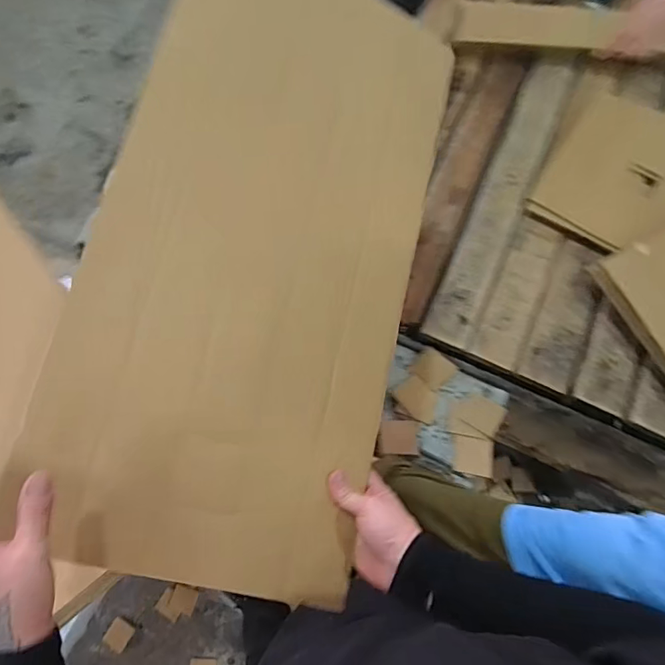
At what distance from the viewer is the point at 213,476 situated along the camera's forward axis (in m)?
0.431

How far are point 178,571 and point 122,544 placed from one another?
0.059 m

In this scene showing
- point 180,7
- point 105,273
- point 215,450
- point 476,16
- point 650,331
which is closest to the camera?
point 105,273

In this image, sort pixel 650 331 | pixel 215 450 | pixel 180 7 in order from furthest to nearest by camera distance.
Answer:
pixel 650 331 > pixel 180 7 > pixel 215 450

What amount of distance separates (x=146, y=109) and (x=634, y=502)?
128.1cm

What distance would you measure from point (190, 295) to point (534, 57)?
115.5 centimetres

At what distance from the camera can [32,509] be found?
0.292 meters

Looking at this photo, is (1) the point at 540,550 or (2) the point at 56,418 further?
(1) the point at 540,550

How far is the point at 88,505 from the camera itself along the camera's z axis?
0.360 m

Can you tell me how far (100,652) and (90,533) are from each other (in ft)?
3.510

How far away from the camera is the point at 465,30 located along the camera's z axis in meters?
1.170

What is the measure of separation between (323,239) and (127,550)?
1.236 ft

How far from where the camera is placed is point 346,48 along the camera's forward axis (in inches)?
23.18

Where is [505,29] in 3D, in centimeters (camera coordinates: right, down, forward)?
(38.4, -69.4, 116.7)

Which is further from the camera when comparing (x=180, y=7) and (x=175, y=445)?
(x=180, y=7)

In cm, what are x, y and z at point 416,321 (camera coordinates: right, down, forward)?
(15.8, -1.9, 93.5)

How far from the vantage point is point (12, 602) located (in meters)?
0.267

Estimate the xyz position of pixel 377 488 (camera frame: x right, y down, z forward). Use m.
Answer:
(0.046, 0.171, 0.492)

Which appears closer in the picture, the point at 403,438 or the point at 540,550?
the point at 540,550

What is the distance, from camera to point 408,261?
55.9cm

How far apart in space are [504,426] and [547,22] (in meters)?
0.938

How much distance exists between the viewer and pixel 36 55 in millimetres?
1701

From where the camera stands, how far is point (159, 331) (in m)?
0.419
